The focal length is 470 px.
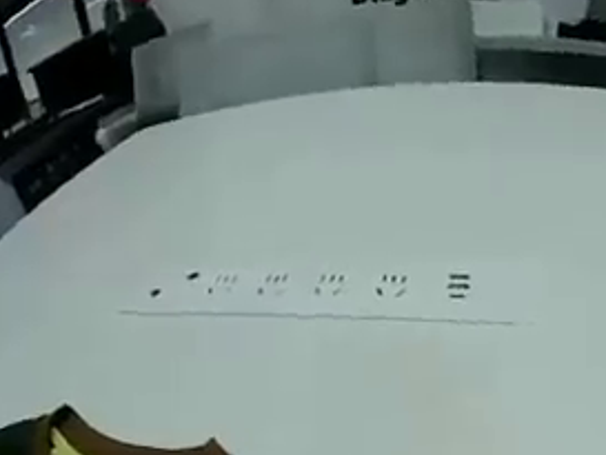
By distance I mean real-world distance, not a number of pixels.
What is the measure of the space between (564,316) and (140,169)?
63.7 centimetres

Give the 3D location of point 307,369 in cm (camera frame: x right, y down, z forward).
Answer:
(0.2, 7.7, 24.7)

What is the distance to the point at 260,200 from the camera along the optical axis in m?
0.465

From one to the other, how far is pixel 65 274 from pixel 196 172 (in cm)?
22.1

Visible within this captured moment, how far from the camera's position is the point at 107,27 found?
2.230 meters

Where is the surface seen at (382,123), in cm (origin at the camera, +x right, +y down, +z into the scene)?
(10.1, -14.1, 60.8)

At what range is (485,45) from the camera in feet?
5.255

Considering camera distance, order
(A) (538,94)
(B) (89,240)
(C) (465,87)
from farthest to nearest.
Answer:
(C) (465,87), (A) (538,94), (B) (89,240)

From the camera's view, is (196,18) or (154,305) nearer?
(154,305)

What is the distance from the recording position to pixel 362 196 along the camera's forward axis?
0.422 meters

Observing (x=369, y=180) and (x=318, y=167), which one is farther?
(x=318, y=167)

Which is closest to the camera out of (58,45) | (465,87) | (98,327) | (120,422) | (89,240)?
(120,422)

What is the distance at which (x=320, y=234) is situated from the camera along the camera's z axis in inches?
14.85

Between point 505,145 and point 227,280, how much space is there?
12.93 inches

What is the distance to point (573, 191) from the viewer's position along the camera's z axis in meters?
0.360

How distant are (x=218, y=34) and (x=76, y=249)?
204.7cm

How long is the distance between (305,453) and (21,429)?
0.673ft

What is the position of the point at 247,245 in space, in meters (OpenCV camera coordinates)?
(-0.046, 0.014, 0.390)

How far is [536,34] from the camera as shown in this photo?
5.089 feet

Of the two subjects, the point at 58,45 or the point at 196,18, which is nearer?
the point at 196,18

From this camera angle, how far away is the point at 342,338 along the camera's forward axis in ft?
0.862

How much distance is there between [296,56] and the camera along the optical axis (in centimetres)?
95.2

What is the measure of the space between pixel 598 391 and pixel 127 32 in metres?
2.556
